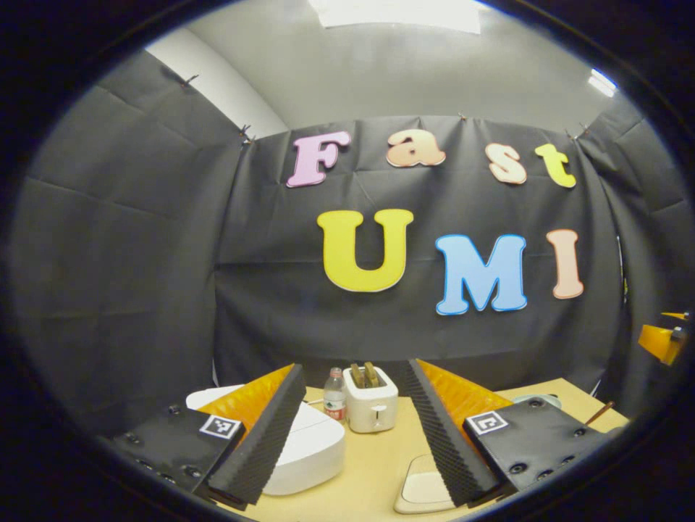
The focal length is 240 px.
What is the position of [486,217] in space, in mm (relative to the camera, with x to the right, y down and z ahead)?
(382, -139, 543)

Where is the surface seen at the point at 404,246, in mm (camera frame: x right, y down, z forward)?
(143, -41, 569)

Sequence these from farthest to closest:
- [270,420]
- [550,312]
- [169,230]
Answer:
[169,230] → [550,312] → [270,420]

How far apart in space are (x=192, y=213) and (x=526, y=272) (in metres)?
1.063

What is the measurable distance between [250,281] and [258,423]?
65.0 centimetres

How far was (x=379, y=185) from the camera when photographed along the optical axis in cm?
63.2

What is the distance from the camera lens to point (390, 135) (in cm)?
66.0

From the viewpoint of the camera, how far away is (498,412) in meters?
0.059

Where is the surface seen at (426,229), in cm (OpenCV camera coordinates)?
(20.5, -9.4, 57.5)

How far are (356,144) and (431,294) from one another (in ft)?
1.910

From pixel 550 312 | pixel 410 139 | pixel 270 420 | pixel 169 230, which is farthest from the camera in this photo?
pixel 410 139

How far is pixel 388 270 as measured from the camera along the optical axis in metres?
0.568

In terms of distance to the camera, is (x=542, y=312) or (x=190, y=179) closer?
(x=542, y=312)

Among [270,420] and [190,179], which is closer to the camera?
[270,420]

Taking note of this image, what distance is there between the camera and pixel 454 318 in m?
0.519

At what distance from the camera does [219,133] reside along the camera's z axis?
769 mm

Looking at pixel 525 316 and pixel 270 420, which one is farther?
pixel 525 316

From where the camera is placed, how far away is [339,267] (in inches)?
23.45

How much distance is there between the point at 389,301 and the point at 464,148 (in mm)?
588

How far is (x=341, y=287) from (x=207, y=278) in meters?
0.474

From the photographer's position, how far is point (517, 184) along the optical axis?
535 mm

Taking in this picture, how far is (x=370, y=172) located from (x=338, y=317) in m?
0.480

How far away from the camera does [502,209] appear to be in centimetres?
53.7
